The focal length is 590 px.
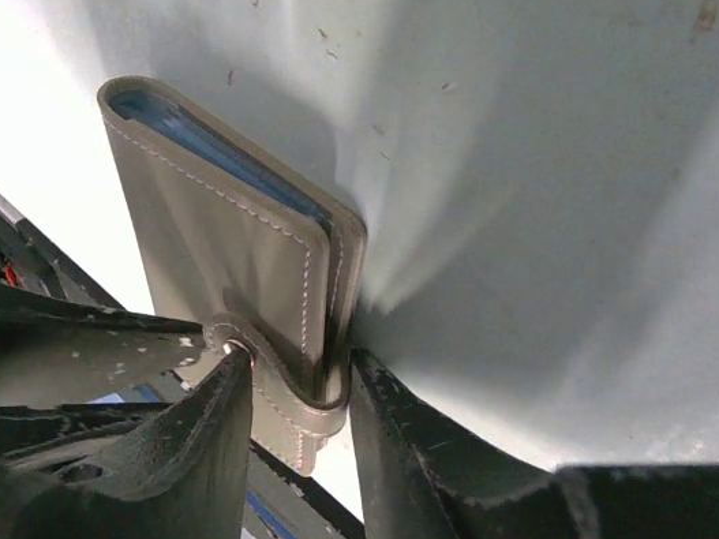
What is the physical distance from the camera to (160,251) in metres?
0.15

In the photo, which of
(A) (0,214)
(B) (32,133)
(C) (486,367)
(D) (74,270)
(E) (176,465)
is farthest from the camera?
(A) (0,214)

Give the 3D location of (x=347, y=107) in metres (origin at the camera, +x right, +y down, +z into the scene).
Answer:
(-0.002, -0.028, 0.104)

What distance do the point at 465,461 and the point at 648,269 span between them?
3.6 centimetres

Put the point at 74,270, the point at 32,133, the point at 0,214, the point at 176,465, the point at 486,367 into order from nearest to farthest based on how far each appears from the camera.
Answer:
the point at 176,465 < the point at 486,367 < the point at 32,133 < the point at 74,270 < the point at 0,214

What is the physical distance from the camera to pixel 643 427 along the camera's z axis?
99mm

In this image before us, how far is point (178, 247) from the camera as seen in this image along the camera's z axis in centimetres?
14.6

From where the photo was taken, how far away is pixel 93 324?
0.14 metres

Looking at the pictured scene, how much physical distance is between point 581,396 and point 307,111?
0.07 metres

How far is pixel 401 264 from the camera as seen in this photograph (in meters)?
0.12

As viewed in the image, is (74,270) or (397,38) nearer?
(397,38)

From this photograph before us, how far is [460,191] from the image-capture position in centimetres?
9.8

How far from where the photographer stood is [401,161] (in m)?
0.10

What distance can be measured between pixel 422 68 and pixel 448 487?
0.06m

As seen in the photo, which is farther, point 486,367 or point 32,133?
point 32,133

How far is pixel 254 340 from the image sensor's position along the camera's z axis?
0.14 metres

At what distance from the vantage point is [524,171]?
0.09 meters

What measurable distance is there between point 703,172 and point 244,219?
3.14 inches

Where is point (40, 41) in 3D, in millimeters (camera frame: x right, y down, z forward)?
(-101, -72, 178)

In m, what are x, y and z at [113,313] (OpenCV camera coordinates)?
(-0.064, 0.011, 0.148)

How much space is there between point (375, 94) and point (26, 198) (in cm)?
27.4

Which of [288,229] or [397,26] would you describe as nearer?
[397,26]

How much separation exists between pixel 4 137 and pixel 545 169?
269mm
